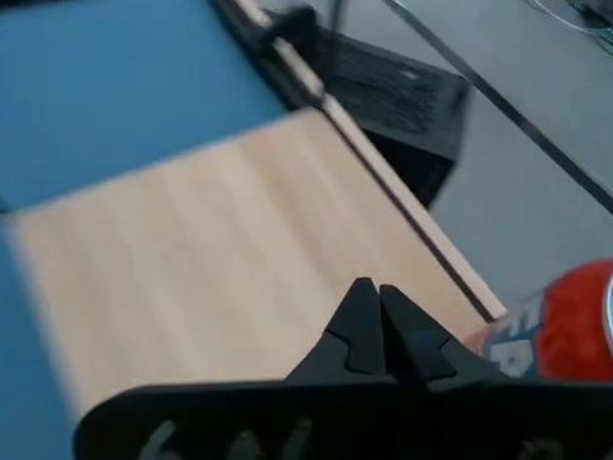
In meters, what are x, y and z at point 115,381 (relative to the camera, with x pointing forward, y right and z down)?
(0.196, -0.087, 0.069)

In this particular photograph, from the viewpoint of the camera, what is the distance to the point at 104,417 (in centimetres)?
3.8

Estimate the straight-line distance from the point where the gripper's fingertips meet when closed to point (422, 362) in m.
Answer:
0.04

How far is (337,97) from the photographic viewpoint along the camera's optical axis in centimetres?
76.6

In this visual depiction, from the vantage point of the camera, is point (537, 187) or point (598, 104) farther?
point (598, 104)

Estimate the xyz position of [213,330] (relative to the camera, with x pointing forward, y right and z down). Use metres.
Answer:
(0.211, -0.045, 0.050)

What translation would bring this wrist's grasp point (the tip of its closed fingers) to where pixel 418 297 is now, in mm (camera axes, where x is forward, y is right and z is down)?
(118, 43, 18)

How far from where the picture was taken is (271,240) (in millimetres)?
239

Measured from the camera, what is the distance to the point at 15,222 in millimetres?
232

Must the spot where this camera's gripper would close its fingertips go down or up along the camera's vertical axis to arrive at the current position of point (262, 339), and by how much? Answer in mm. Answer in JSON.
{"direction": "down", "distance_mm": 35}

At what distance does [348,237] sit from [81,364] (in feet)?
0.48

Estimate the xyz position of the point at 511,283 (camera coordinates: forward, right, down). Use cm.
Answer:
(119.8, 61.8, 16.0)

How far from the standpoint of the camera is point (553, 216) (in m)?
1.35

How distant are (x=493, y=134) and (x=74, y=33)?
147.8 cm

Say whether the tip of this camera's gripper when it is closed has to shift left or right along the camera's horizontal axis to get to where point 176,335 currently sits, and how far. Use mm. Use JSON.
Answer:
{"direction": "left", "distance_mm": 83}

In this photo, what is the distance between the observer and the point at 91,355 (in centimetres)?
20.1

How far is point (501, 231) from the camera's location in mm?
1294

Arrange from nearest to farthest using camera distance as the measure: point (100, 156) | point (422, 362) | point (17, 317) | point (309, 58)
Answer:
point (422, 362), point (17, 317), point (100, 156), point (309, 58)

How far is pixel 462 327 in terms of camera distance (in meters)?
0.22

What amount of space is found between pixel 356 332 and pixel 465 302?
172 mm

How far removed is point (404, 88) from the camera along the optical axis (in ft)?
2.56

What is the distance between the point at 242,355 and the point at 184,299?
0.138 feet

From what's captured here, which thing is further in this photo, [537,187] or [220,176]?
[537,187]

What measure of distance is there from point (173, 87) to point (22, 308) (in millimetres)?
201

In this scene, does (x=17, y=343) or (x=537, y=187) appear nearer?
(x=17, y=343)

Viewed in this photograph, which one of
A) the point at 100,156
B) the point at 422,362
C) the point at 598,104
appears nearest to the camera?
the point at 422,362

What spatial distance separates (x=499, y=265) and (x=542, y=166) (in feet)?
1.63
